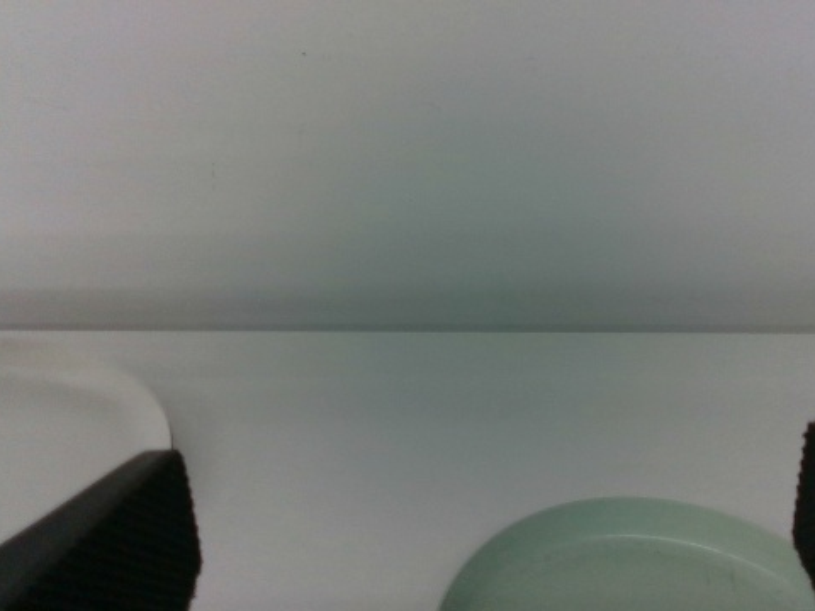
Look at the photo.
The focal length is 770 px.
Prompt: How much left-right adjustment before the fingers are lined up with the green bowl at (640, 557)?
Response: 8.2 cm right

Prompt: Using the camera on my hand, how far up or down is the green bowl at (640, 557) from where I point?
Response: 18.3 cm down

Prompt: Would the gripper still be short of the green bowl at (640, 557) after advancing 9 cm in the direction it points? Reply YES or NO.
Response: YES

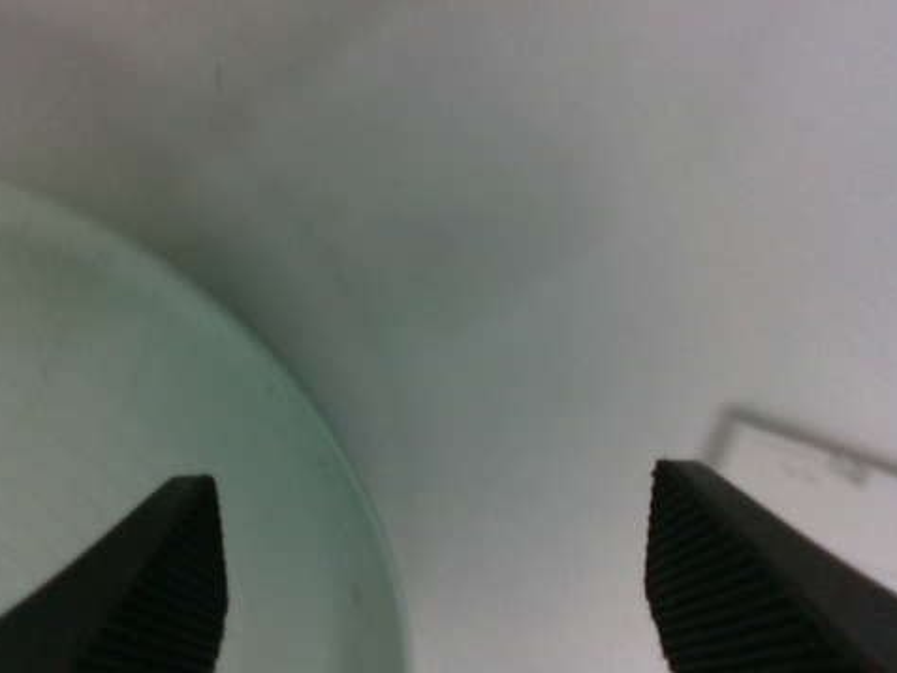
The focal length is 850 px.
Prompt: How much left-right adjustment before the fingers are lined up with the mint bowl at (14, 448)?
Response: 8.9 cm left

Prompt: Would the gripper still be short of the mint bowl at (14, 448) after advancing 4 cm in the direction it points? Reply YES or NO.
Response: YES

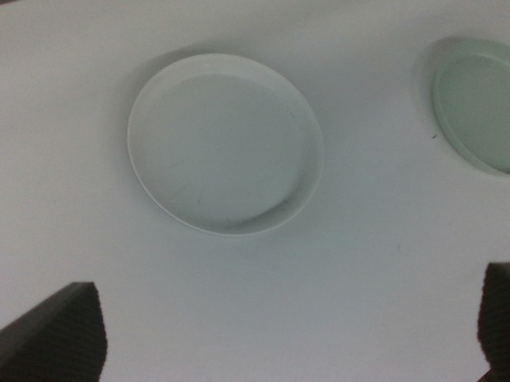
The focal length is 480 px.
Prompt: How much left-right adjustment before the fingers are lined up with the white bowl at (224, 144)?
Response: 4.8 cm left

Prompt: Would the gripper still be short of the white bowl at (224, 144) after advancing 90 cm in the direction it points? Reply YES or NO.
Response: NO

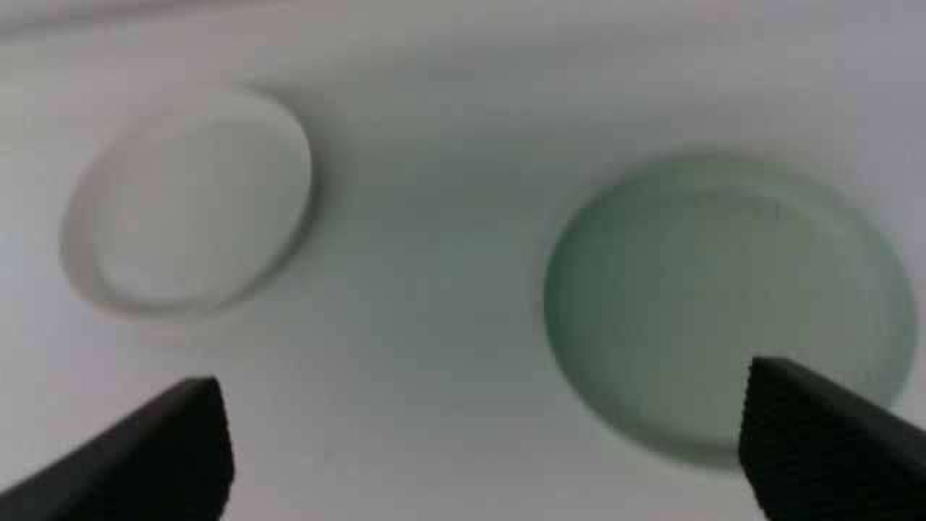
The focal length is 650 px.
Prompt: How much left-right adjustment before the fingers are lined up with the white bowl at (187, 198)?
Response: 20.5 cm left

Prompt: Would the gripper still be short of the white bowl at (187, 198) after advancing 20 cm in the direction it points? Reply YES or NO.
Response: YES

